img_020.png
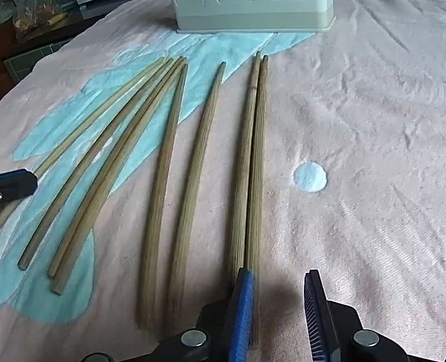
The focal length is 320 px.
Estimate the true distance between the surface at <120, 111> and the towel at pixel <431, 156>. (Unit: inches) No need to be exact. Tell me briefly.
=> I get 9 inches.
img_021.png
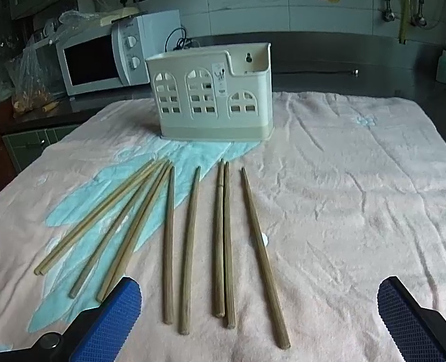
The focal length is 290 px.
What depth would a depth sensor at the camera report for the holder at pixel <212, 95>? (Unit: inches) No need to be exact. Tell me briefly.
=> Roughly 17 inches from the viewpoint.
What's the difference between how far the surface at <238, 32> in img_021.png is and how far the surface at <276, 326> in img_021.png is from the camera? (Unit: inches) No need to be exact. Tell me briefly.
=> The surface at <238, 32> in img_021.png is farther by 36 inches.
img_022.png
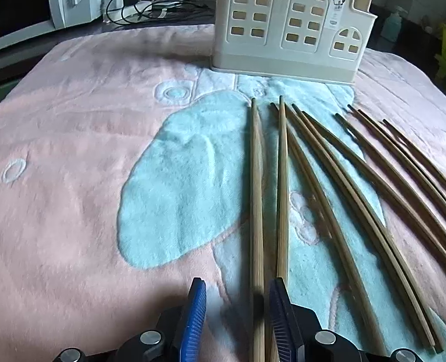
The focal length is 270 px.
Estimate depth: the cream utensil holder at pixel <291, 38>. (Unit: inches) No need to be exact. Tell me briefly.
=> Maybe 11 inches.
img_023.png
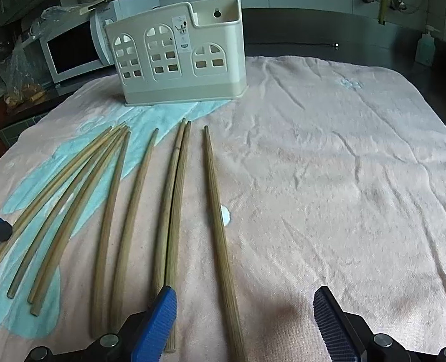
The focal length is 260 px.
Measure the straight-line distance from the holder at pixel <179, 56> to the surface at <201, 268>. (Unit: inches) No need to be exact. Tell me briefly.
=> About 11 inches apart.
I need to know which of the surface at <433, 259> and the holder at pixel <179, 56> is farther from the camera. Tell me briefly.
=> I'd go with the holder at pixel <179, 56>.
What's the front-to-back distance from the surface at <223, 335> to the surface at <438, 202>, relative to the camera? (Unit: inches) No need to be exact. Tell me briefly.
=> The surface at <438, 202> sits 2 inches further back.
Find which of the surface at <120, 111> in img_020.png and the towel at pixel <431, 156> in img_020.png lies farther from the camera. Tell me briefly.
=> The surface at <120, 111> in img_020.png, by depth.
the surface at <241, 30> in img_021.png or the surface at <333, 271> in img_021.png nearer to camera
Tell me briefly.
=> Closer: the surface at <333, 271> in img_021.png
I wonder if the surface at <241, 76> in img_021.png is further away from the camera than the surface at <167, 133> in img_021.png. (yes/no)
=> no
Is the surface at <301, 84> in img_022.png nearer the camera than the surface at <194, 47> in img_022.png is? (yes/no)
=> yes
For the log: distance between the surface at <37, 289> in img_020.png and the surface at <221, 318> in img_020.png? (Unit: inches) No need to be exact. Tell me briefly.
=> They're about 6 inches apart.
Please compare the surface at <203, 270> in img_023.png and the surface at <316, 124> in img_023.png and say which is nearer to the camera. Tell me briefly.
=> Closer: the surface at <203, 270> in img_023.png
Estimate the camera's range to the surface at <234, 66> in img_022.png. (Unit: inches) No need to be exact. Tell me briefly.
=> Its depth is about 12 inches.
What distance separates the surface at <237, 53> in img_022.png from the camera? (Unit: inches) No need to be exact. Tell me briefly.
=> Roughly 11 inches from the viewpoint.
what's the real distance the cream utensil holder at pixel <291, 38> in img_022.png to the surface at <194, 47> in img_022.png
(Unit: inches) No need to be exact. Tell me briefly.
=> Close to 6 inches.
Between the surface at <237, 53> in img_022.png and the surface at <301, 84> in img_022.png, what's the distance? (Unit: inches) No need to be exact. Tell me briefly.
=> Estimated: 3 inches.
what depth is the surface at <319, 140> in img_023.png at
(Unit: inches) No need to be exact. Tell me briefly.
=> Roughly 9 inches from the viewpoint.
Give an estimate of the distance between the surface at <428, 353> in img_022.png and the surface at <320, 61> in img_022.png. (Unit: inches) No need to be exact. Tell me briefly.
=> Looks like 12 inches.
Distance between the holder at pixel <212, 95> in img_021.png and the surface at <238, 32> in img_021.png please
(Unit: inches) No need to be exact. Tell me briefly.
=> That's roughly 33 inches.
